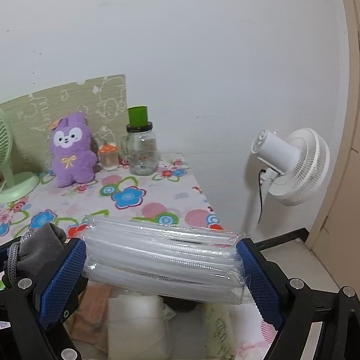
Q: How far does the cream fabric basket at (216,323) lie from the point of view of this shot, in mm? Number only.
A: 158
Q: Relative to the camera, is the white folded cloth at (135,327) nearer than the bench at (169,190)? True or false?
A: True.
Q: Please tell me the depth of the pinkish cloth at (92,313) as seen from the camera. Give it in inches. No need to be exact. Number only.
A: 8
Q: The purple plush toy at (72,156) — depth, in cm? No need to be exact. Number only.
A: 51
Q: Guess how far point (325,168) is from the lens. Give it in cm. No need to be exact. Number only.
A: 52
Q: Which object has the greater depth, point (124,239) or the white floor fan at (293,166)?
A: white floor fan at (293,166)
